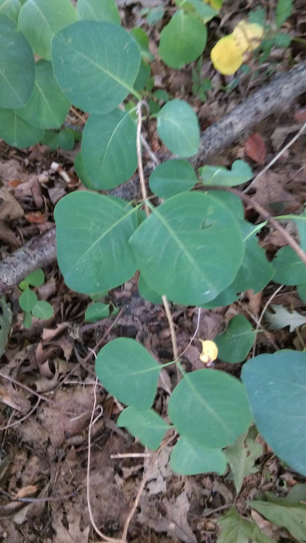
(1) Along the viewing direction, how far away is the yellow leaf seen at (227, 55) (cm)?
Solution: About 29.1 cm from the camera.
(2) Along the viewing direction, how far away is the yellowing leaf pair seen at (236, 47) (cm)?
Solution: About 28.9 cm from the camera.
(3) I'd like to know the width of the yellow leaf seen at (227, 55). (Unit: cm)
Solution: Around 2.5 cm across.
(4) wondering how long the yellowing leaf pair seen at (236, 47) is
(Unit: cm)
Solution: 4.7 cm.
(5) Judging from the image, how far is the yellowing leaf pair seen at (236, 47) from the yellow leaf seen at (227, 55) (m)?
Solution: Estimated: 0.008 m.
